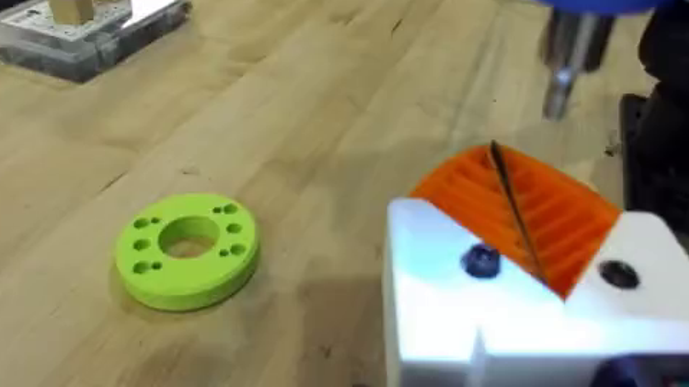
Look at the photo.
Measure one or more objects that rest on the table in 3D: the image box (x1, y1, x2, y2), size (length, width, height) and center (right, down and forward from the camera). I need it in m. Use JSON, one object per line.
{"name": "lime green plastic ring", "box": [115, 194, 259, 311], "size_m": [0.084, 0.082, 0.021], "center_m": [-0.100, 0.038, 0.352]}

